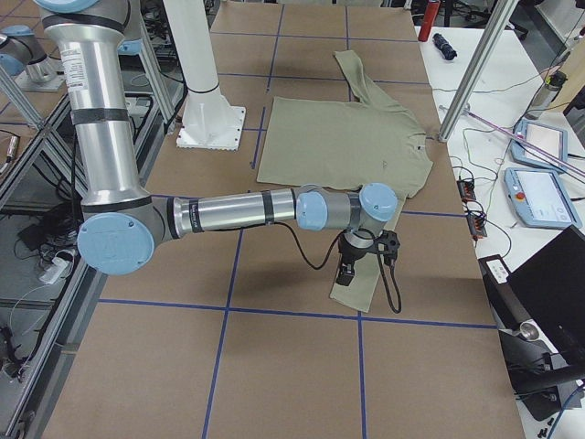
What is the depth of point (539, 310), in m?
0.923
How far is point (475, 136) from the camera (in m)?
1.622
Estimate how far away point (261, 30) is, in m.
1.973
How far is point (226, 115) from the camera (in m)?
1.414
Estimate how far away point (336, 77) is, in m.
1.715
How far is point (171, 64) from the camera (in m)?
1.174
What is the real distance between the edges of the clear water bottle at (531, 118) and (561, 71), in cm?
22.7
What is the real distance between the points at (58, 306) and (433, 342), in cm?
180.6
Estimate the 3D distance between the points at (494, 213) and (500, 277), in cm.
33.8
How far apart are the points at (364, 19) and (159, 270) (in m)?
1.892
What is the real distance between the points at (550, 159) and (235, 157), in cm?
135.7
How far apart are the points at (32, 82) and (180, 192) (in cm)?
112.7
